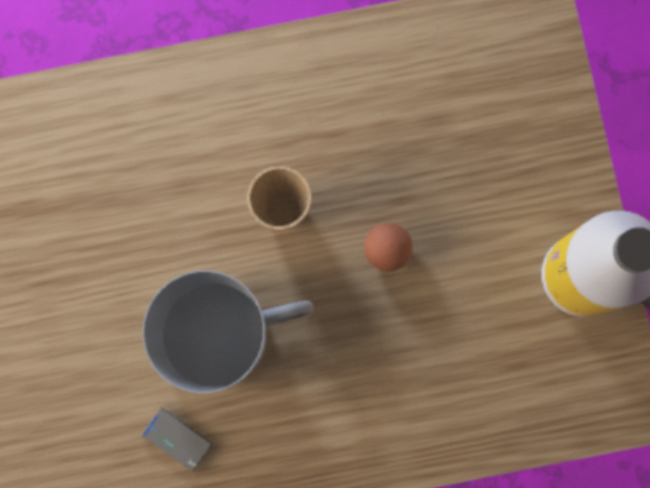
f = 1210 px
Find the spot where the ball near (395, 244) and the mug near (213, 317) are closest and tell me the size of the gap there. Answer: about 60 mm
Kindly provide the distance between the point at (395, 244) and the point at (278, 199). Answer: about 111 mm
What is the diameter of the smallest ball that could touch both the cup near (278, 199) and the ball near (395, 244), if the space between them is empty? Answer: about 54 mm
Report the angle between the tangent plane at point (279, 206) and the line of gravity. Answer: about 89 deg
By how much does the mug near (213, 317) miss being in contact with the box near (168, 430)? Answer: about 29 mm
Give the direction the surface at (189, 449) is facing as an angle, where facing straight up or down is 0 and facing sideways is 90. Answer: about 0 deg
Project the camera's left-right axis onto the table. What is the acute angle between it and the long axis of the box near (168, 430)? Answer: about 35 deg
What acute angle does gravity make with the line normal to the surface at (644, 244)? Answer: about 0 deg
